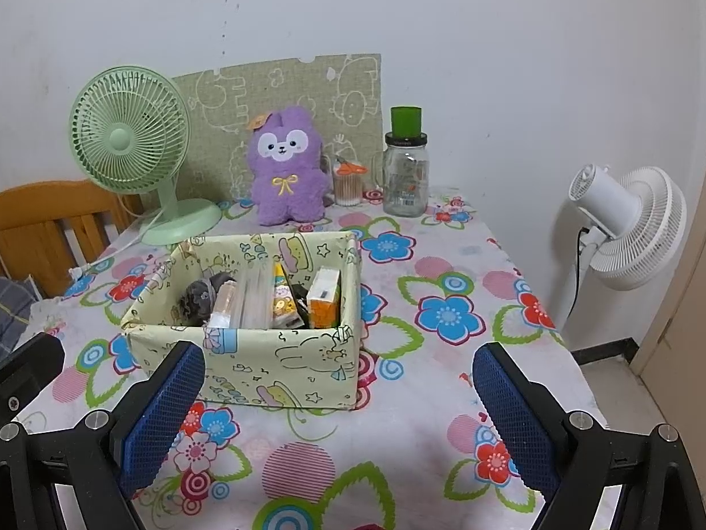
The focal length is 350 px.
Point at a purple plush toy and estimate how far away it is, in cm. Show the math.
Location: (291, 185)
Edge pixels: (251, 169), (318, 162)
Size in pixels = sqrt((318 - 251)^2 + (169 - 162)^2) = 67 px
Physical size: about 12.2 cm
Depth = focal length * physical size / size in pixels = 350 * 12.2 / 67 = 63.7 cm
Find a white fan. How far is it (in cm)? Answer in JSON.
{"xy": [637, 214], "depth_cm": 52.1}
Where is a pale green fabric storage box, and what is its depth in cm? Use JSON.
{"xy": [294, 369], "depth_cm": 25.5}
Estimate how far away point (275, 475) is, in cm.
23.3
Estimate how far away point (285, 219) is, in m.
0.611
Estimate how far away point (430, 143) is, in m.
0.679
